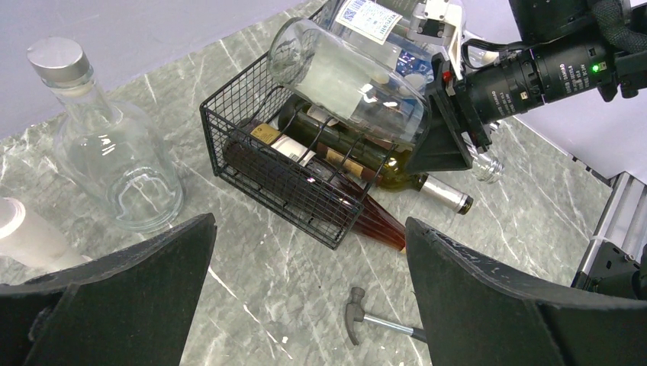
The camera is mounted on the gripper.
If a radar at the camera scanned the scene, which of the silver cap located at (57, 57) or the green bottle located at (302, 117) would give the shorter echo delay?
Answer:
The silver cap.
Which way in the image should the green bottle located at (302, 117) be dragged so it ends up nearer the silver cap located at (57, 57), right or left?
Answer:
Left.
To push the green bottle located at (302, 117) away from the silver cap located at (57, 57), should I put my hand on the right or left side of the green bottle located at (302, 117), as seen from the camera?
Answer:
Left.
